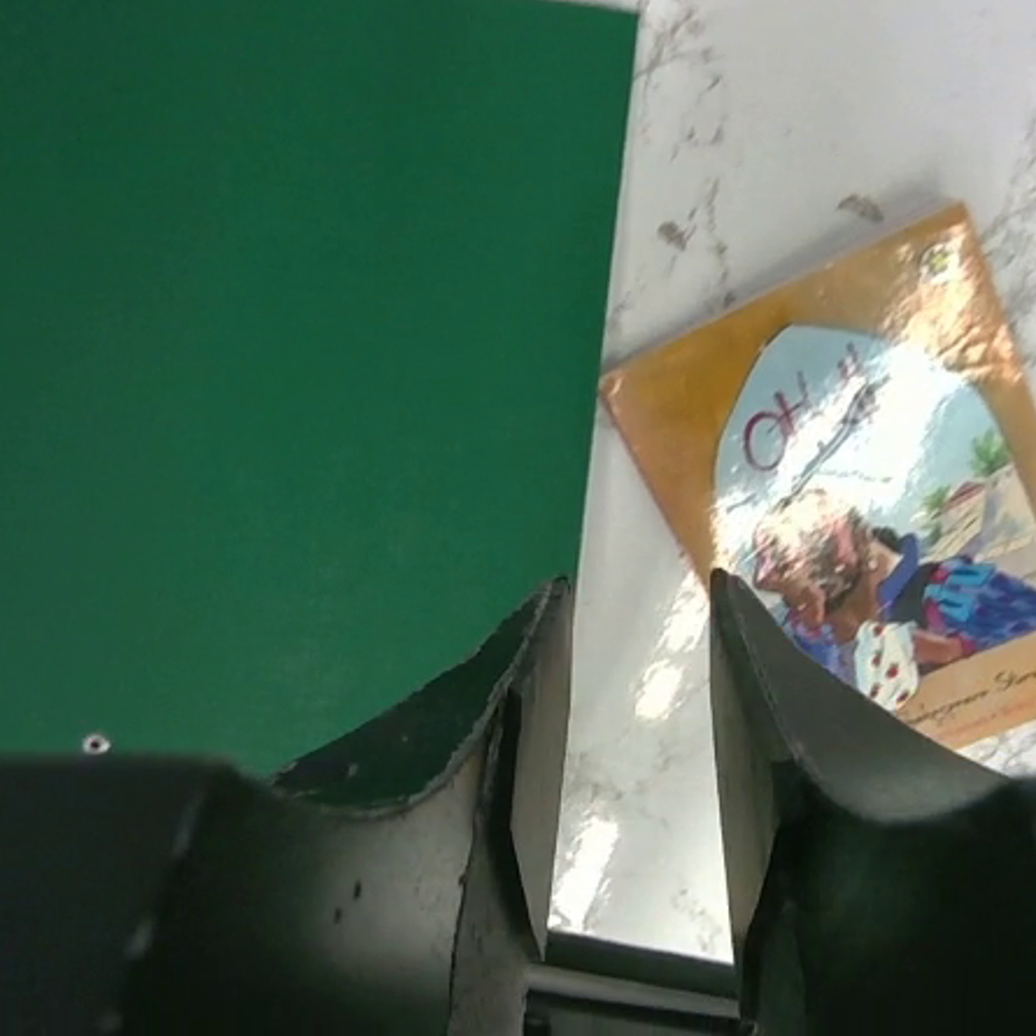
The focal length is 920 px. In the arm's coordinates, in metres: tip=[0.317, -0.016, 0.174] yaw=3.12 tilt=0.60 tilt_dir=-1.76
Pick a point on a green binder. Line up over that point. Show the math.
Green binder: pixel (254, 226)
Going straight down, the gripper lands at: (589, 398)
Offset right in the image: about -0.099 m
Offset up in the image: about 0.056 m
Image right, in the arm's axes = (cos(yaw), sin(yaw)) = (cos(3.12), sin(3.12)) = (-1.000, 0.022)
Image up, in the arm's axes = (-sin(yaw), cos(yaw)) = (-0.022, -1.000)
Move = offset right * image right + offset up * image up = -0.099 * (-1.000, 0.022) + 0.056 * (-0.022, -1.000) = (0.098, -0.058) m
Target = tip + move = (0.317, -0.016) + (0.098, -0.058) = (0.415, -0.074) m
Length of the move = sqrt(0.098^2 + (-0.058)^2) = 0.114 m
Lined up before moving (within 0.02 m)? 0.114 >= 0.02, so no
